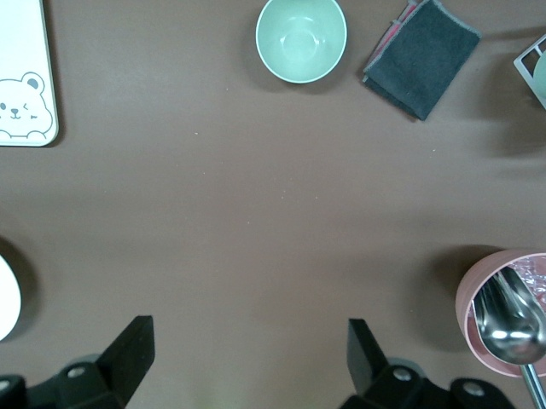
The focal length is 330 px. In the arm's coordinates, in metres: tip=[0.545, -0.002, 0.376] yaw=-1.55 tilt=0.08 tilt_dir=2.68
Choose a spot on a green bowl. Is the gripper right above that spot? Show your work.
Green bowl: at (300, 33)
Going straight down, the gripper lands at: (274, 198)
Gap right in the picture ≈ 0.042 m
Gap up in the picture ≈ 0.245 m
Picture right, in the arm's axes = (cos(yaw), sin(yaw)) = (cos(-1.55), sin(-1.55)) = (0.021, -1.000)
Picture up, in the arm's axes = (-sin(yaw), cos(yaw)) = (1.000, 0.021)
Move = gap right × picture right + gap up × picture up = 0.042 × (0.021, -1.000) + 0.245 × (1.000, 0.021) = (0.246, -0.037) m
Target = tip + move = (0.545, -0.002) + (0.246, -0.037) = (0.791, -0.039) m
Length of the move = √(0.246² + (-0.037)²) = 0.249 m
Lined up (within 0.02 m)? 0.249 ≥ 0.02, so no
